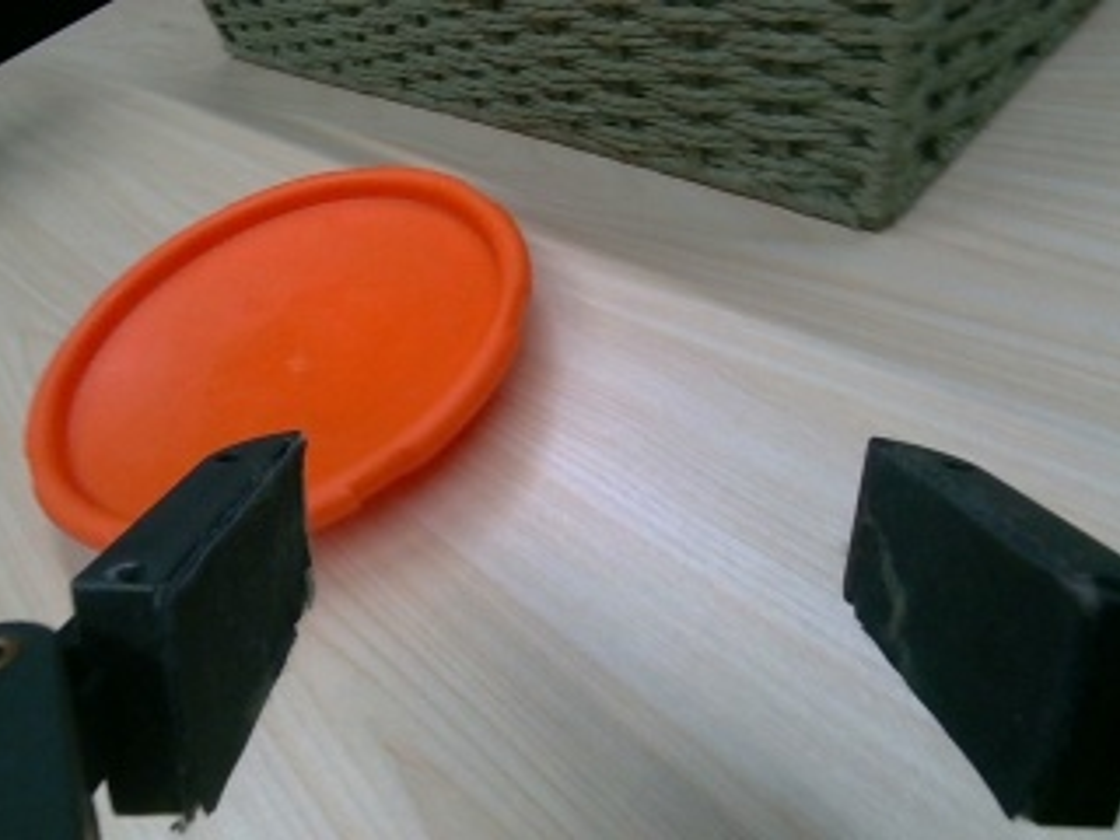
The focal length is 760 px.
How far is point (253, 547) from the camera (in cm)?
7.9
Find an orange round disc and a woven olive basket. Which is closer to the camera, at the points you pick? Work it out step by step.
Orange round disc: at (316, 320), depth ≈ 23.1 cm
Woven olive basket: at (806, 103), depth ≈ 19.5 cm
Compare the depths: 19.5 < 23.1
Answer: woven olive basket
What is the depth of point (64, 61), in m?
0.510
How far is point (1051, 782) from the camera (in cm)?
6.6
